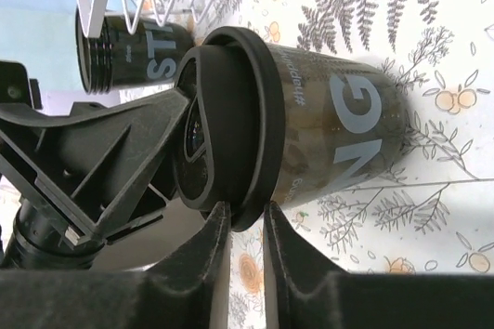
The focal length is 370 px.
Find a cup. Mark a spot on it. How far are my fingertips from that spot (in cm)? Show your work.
Where the fingertips would meet: at (249, 211), depth ≈ 14.9 cm
Cup: at (288, 127), depth ≈ 13.7 cm
Forward = object depth − fingertip depth = 13.7 − 14.9 = -1.2 cm
Right of the fingertips ≈ 1.5 cm
Down from the fingertips ≈ -3.3 cm
Total distance = √(forward² + right² + down²) = √((-1.2)² + 1.5² + (-3.3)²) = 3.8 cm
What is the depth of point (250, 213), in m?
0.142
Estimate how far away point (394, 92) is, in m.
0.189
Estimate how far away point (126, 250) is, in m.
0.399
